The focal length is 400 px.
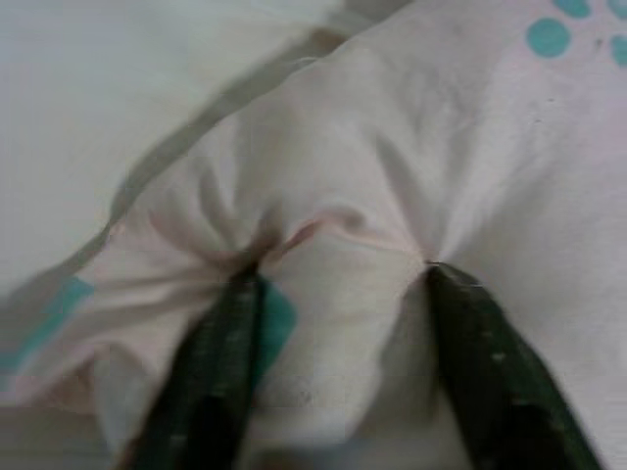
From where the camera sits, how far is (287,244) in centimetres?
9.8

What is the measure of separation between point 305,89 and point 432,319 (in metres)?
0.07

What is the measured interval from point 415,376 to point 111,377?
0.07 m

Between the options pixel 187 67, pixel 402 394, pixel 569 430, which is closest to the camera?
pixel 569 430

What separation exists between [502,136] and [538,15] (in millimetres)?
42

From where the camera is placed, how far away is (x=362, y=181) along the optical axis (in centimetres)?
10.2

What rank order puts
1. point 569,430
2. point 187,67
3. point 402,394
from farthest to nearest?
point 187,67 → point 402,394 → point 569,430

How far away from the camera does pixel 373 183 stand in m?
0.10

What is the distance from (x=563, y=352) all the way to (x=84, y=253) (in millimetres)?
135

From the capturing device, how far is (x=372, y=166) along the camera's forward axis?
0.10m

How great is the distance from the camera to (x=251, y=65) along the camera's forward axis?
0.573 ft

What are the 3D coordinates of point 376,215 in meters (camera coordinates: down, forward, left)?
(-0.004, 0.100, -0.015)

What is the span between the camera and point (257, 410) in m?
0.08

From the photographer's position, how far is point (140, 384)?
0.257 ft

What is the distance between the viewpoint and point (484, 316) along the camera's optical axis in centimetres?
8.1

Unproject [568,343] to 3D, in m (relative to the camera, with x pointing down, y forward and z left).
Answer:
(0.027, 0.096, -0.061)

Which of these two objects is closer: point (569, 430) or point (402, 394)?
point (569, 430)

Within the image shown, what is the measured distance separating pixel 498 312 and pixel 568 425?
0.075 feet

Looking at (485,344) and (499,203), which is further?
(499,203)

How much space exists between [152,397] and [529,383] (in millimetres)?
67

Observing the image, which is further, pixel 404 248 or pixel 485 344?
pixel 404 248

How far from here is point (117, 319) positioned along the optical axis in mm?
92

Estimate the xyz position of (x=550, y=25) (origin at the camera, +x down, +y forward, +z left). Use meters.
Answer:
(-0.061, 0.118, -0.070)
